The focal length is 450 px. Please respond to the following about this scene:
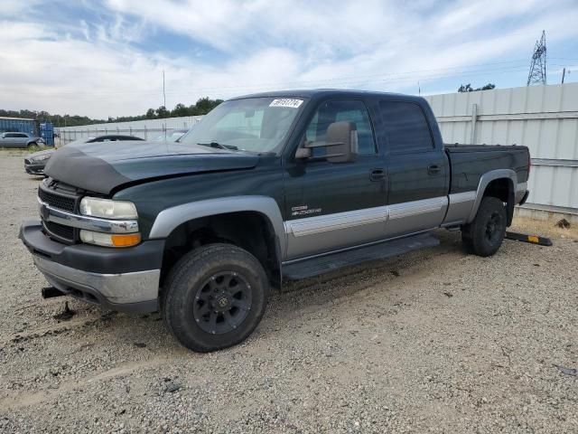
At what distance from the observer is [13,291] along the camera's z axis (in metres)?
4.34

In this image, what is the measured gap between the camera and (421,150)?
462cm

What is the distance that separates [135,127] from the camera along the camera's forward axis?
31.7 meters

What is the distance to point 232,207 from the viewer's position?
10.3ft

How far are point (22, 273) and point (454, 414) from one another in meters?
4.52

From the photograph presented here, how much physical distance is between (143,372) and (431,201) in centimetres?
324

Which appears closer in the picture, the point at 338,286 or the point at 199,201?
the point at 199,201

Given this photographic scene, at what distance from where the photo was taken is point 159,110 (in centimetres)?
6244

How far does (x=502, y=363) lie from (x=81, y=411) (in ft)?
9.01

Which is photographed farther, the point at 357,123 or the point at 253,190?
the point at 357,123

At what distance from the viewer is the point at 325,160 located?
3699mm

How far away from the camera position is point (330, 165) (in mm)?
3766

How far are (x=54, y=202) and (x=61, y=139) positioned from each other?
5177 centimetres

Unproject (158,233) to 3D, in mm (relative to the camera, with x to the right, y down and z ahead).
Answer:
(-833, 107, 2852)

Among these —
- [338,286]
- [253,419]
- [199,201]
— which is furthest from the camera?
[338,286]

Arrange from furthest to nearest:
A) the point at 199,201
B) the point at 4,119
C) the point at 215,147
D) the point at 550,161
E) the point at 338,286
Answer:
the point at 4,119, the point at 550,161, the point at 338,286, the point at 215,147, the point at 199,201

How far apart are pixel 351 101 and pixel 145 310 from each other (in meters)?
2.56

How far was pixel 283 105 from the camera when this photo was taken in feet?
12.7

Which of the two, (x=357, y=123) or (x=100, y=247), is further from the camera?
(x=357, y=123)

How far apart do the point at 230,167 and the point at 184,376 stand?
4.77 ft

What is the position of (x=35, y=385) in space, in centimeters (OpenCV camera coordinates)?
(-159, 106, 280)

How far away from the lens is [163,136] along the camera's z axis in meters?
9.10

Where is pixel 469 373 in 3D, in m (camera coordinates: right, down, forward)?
(1.21, 1.05, 3.00)
